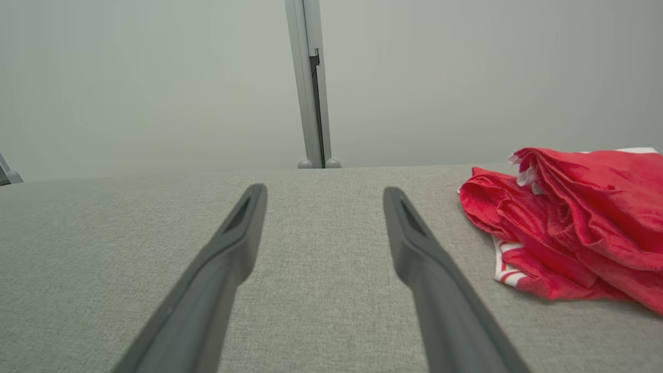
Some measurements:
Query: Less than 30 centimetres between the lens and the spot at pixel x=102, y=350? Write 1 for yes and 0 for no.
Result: 1
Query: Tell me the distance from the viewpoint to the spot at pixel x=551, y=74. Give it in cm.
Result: Close to 59.2 centimetres.
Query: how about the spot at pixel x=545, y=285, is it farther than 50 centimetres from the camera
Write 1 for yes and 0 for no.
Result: 0
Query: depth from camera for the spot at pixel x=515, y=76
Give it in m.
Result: I'd estimate 0.603 metres.
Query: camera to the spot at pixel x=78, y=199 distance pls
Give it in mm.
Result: Around 421 millimetres.
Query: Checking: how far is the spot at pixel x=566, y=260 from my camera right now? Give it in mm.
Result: About 214 millimetres.
